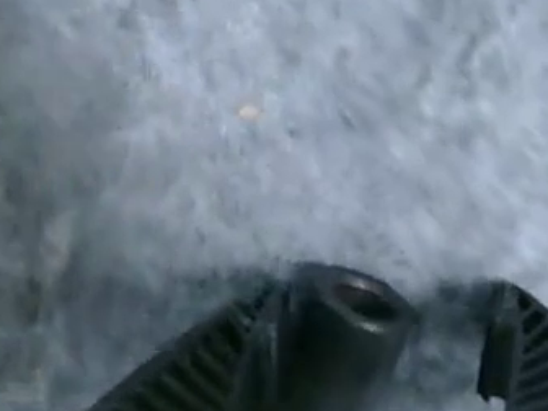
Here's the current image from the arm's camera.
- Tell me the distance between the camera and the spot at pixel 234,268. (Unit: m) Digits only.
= 0.134
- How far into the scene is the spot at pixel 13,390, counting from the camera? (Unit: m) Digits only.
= 0.156
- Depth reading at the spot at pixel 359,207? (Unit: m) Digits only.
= 0.124
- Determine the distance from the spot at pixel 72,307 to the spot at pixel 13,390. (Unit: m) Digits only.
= 0.024
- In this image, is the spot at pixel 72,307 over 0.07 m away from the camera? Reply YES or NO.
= YES
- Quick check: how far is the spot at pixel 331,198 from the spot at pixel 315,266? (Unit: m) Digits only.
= 0.013
